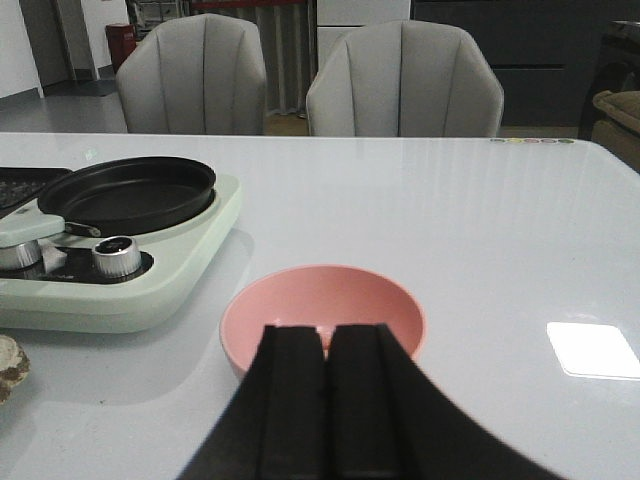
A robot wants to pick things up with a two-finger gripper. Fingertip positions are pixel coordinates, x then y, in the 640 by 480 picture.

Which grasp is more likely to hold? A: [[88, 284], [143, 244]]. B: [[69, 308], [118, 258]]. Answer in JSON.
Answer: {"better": "A", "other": "finger_hits_object"}

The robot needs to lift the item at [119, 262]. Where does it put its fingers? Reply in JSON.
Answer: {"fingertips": [[78, 271], [155, 255]]}

